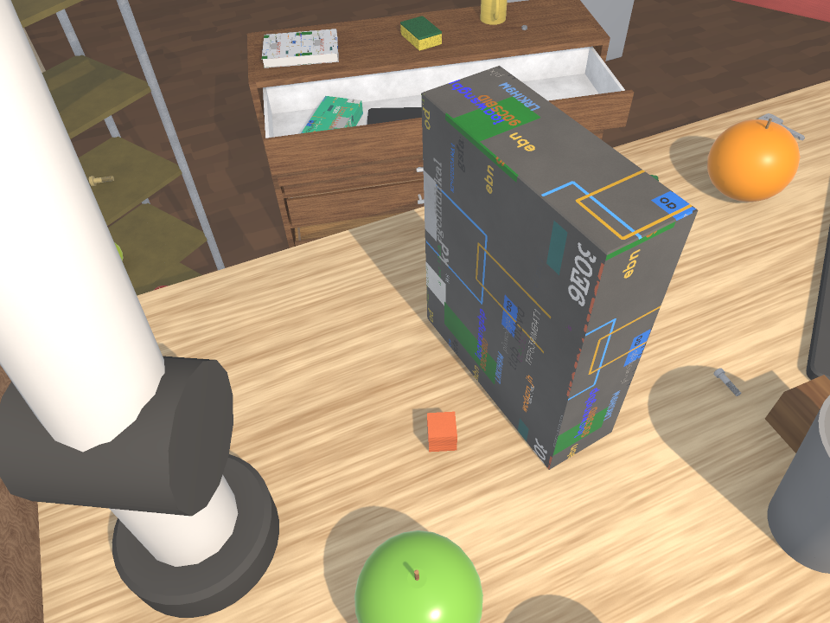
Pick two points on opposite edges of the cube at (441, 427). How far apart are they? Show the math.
True size: about 2.8 cm
Edges: (441, 412), (443, 450)
Size in the image = sqrt((443 - 441)^2 + (450 - 412)^2) = 38 px
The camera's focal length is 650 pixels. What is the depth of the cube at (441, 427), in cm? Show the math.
Depth = focal length * true size / size in the image = 650 * 2.8 / 38 = 47.9 cm
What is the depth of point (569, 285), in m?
0.35
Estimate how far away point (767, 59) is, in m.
2.63
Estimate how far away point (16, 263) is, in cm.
22.5
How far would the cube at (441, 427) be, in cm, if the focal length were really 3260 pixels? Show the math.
Depth = focal length * true size / size in the image = 3260 * 2.8 / 38 = 240.2 cm
